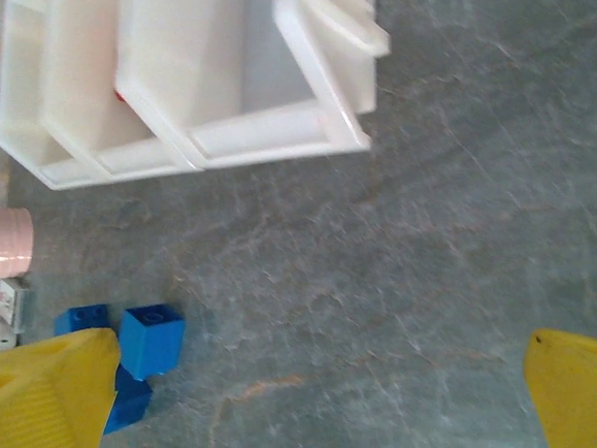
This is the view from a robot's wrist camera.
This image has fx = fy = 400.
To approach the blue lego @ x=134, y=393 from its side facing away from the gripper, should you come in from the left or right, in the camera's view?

left

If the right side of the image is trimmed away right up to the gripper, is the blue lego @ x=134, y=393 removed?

no

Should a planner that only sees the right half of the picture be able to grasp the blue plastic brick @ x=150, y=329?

no

